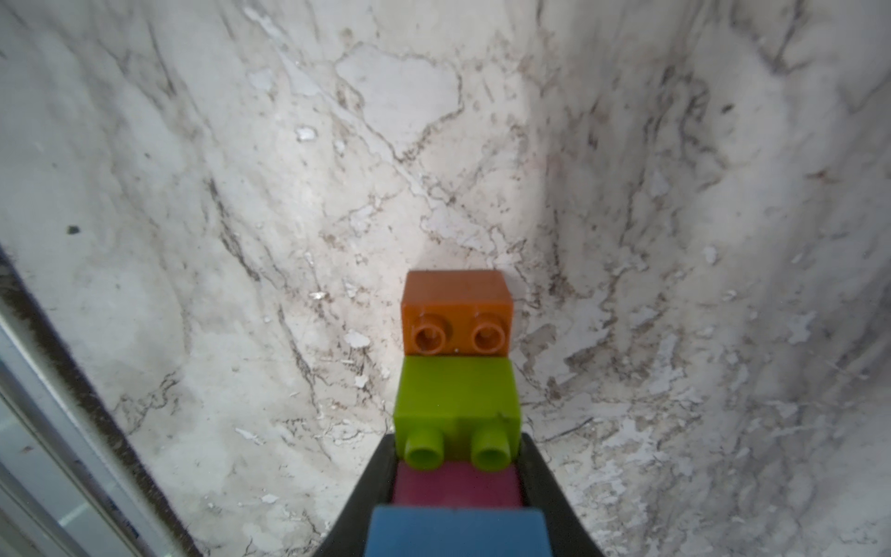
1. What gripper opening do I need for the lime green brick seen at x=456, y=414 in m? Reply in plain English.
About 0.029 m across.
